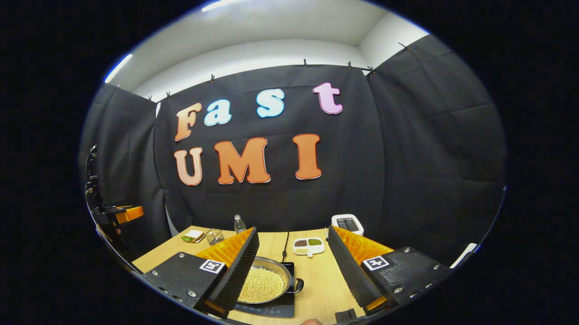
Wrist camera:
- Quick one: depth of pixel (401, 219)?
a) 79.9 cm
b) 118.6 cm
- a
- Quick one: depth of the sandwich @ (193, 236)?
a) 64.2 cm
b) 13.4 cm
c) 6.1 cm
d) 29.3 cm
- a
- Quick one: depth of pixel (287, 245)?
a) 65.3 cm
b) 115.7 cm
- a
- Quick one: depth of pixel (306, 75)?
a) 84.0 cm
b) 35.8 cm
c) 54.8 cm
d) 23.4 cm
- a
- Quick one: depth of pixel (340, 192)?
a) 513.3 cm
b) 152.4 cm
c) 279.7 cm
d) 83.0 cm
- d
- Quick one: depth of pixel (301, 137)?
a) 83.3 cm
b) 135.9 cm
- a
